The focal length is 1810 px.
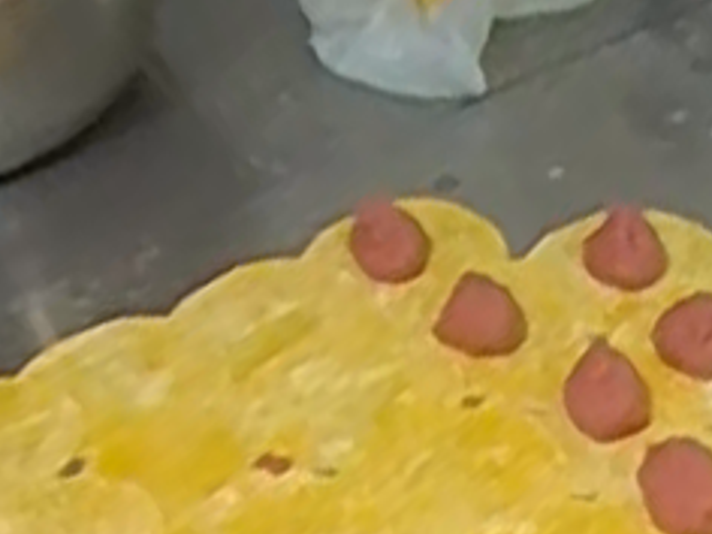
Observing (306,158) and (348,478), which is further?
(306,158)

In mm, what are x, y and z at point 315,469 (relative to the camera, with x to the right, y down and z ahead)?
(-15, 76, 689)

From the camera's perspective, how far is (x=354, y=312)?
2.464 ft

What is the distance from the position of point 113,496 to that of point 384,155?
22.2 cm

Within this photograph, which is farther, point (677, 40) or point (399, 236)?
point (677, 40)

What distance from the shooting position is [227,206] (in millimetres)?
830

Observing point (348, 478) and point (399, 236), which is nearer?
point (348, 478)

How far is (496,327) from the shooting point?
0.730 m

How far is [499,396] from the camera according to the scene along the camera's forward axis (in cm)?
70.8

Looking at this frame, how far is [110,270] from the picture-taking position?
2.602 feet

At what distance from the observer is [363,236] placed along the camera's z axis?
772mm

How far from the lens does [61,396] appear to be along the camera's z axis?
0.742 meters

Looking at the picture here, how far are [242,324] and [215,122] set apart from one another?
0.147m

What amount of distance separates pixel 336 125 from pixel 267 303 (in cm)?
12.8

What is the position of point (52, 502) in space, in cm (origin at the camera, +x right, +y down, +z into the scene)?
(-11.3, 8.8, 69.7)

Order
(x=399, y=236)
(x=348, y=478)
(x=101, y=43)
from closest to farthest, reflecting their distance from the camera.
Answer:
(x=348, y=478) < (x=399, y=236) < (x=101, y=43)

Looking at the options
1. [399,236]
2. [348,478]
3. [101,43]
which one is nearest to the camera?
[348,478]

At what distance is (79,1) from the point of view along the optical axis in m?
0.815

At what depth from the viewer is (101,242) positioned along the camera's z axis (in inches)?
31.92

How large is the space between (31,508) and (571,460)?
0.204 meters

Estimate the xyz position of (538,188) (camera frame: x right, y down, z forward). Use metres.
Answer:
(0.082, -0.035, 0.814)

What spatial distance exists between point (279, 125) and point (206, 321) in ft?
0.440

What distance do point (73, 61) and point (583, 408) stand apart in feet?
1.055
